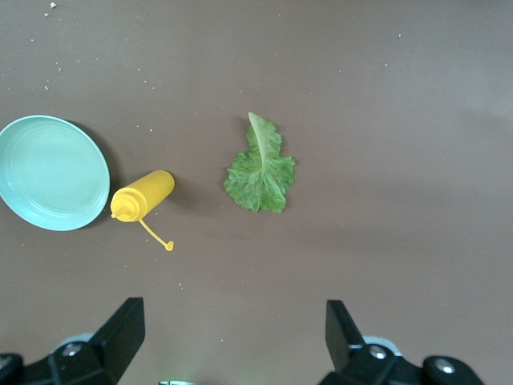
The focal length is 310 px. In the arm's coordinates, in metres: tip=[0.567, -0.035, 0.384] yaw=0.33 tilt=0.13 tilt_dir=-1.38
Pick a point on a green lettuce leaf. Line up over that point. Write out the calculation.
Green lettuce leaf: at (260, 176)
Spot straight below the gripper: (253, 175)
Offset right in the image ≈ 0.012 m
Offset up in the image ≈ -0.001 m
Image right, in the arm's axes = (cos(yaw), sin(yaw)) = (cos(0.33), sin(0.33)) = (0.946, 0.324)
Image up, in the arm's axes = (-sin(yaw), cos(yaw)) = (-0.324, 0.946)
Move = offset right × image right + offset up × image up = 0.012 × (0.946, 0.324) + (-0.001) × (-0.324, 0.946) = (0.012, 0.003) m
Goal = tip + move = (0.567, -0.035) + (0.012, 0.003) = (0.579, -0.032) m
Length of the move = √(0.012² + 0.003²) = 0.012 m
Lined up before the move (within 0.02 m)? 0.012 < 0.02, so yes
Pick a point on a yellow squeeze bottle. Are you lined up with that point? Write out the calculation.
Yellow squeeze bottle: at (136, 200)
Spot straight below the gripper: (253, 175)
Offset right in the image ≈ -0.149 m
Offset up in the image ≈ -0.006 m
Image right, in the arm's axes = (cos(yaw), sin(yaw)) = (cos(0.33), sin(0.33)) = (0.946, 0.324)
Image up, in the arm's axes = (-sin(yaw), cos(yaw)) = (-0.324, 0.946)
Move = offset right × image right + offset up × image up = -0.149 × (0.946, 0.324) + (-0.006) × (-0.324, 0.946) = (-0.139, -0.054) m
Goal = tip + move = (0.567, -0.035) + (-0.139, -0.054) = (0.428, -0.089) m
Length of the move = √((-0.139)² + (-0.054)²) = 0.149 m
Lined up (within 0.02 m)? 0.149 ≥ 0.02, so no
